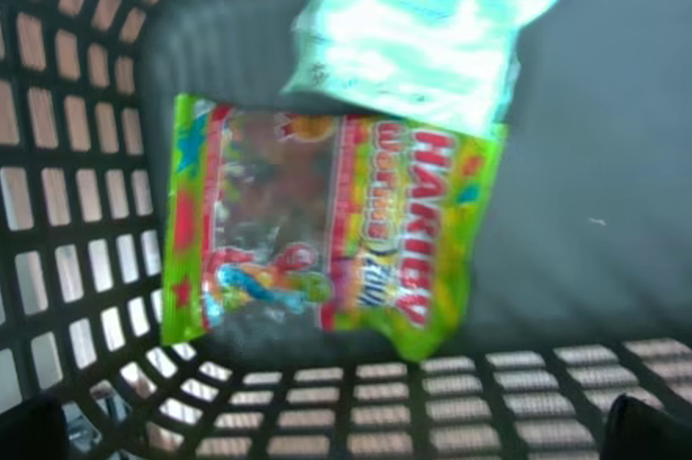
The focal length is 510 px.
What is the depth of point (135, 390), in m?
0.255
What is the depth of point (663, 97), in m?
0.287
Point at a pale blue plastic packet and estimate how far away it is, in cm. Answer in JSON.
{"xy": [406, 41], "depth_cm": 27.4}
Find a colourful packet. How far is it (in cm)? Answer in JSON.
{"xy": [326, 212], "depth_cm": 28.2}
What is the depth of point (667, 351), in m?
0.269
